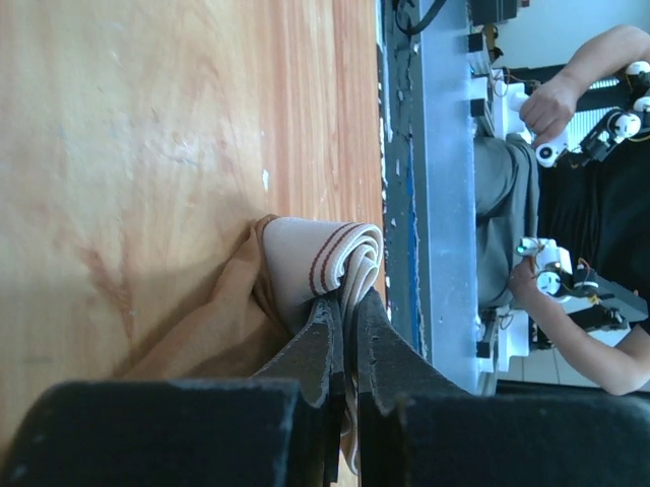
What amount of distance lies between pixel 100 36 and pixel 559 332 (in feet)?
3.15

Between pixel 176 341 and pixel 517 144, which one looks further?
pixel 517 144

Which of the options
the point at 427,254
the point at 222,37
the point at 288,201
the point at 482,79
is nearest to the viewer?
the point at 222,37

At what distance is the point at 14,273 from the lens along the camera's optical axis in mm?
82

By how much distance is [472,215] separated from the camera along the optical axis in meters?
0.74

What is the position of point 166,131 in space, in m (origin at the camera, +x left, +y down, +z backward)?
(0.041, -0.029, -0.116)

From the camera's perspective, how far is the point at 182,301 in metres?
0.12

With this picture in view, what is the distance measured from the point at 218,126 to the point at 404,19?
25.0cm

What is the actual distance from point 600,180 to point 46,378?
1070mm

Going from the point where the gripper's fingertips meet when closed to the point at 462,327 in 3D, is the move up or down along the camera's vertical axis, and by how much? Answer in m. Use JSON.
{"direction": "down", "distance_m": 0.101}

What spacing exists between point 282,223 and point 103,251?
0.06 meters

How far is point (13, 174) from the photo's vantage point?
3.24 inches

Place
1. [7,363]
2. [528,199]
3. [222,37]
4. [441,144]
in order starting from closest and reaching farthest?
[7,363]
[222,37]
[441,144]
[528,199]

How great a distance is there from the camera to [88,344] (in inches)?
3.74

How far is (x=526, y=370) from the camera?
3.70 m

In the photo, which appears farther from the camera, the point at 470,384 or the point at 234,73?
the point at 470,384

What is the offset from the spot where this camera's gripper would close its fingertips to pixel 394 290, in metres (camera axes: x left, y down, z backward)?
(-0.041, 0.015, -0.162)

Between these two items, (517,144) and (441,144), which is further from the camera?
(517,144)

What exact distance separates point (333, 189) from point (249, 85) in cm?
7.4

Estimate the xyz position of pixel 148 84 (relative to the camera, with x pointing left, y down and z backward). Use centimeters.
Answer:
(4.3, -3.9, -11.1)

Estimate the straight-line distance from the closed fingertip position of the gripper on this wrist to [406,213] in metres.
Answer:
0.20

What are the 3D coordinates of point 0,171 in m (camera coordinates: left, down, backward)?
(0.057, -0.013, -0.080)

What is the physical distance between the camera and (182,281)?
120 mm

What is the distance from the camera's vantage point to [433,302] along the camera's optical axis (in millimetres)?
413

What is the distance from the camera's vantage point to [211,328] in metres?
0.12

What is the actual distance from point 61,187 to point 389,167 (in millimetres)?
238

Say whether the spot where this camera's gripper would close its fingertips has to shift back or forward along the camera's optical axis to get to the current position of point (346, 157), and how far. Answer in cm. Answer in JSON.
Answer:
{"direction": "forward", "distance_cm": 8.1}
